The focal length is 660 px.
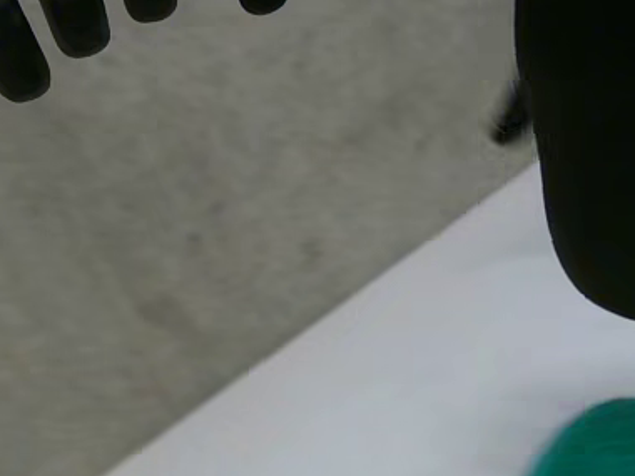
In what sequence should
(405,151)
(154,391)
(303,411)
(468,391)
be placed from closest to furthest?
1. (468,391)
2. (303,411)
3. (154,391)
4. (405,151)

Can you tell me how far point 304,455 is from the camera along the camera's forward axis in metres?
0.468

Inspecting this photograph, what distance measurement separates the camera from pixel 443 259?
730 mm

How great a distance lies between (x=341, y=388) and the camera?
0.544 meters

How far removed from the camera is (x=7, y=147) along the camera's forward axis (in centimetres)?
59.3

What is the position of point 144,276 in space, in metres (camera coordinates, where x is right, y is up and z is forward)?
(-0.175, -0.039, 0.652)

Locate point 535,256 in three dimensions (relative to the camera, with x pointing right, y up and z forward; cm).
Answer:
(19.5, -1.6, 60.6)

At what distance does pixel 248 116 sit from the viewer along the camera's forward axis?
0.715 m

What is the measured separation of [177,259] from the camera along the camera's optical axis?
2.197 ft

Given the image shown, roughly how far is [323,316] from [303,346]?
2.60 inches

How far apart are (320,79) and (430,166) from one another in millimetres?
182

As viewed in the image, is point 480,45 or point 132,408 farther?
point 480,45

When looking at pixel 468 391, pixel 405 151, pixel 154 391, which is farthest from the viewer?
pixel 405 151

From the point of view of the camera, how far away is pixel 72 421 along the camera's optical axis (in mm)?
612

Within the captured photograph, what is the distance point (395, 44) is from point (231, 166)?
27.5 cm

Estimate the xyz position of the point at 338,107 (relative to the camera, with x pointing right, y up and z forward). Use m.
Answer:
(0.024, 0.154, 0.772)

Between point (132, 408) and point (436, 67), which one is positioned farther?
point (436, 67)

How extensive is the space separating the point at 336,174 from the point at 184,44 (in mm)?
226

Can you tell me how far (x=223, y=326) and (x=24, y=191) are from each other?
242mm

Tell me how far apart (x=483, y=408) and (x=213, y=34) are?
0.483m

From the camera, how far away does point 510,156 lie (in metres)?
0.901

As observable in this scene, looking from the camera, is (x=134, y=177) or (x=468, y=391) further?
(x=134, y=177)

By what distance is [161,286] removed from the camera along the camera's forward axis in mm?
660
